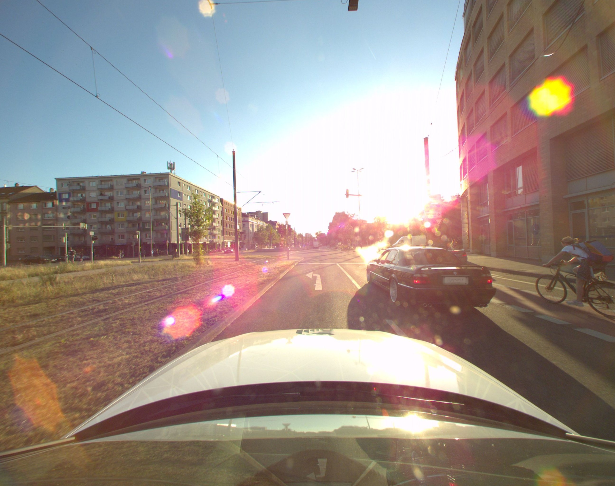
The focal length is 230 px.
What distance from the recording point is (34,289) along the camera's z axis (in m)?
8.54

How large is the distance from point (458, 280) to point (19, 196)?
101826 mm

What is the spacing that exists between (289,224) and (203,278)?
12.6 meters

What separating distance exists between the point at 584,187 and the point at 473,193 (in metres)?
12.0

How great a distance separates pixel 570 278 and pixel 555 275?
32 centimetres

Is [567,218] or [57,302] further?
[567,218]

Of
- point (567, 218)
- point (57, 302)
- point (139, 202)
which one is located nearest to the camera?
point (57, 302)

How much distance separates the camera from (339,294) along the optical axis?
674cm

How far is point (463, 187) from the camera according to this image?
26670 millimetres

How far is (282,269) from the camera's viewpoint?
496 inches

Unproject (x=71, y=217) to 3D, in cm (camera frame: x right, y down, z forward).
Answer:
(-6269, -615, 5993)

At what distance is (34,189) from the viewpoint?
66.2m

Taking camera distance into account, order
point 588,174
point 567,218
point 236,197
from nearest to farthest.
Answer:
point 588,174
point 567,218
point 236,197

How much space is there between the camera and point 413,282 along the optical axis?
467 cm

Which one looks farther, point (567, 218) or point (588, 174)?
point (567, 218)

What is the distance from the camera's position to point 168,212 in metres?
58.6

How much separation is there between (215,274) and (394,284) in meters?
10.3

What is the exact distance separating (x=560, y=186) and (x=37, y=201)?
9791 cm

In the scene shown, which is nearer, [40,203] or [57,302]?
[57,302]

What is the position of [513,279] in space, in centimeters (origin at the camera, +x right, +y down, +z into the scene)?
(811, 149, 925)

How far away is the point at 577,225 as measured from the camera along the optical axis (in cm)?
1237

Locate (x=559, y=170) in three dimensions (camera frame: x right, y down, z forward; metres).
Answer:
(13.65, -3.86, 12.66)

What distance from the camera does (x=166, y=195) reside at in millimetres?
58276
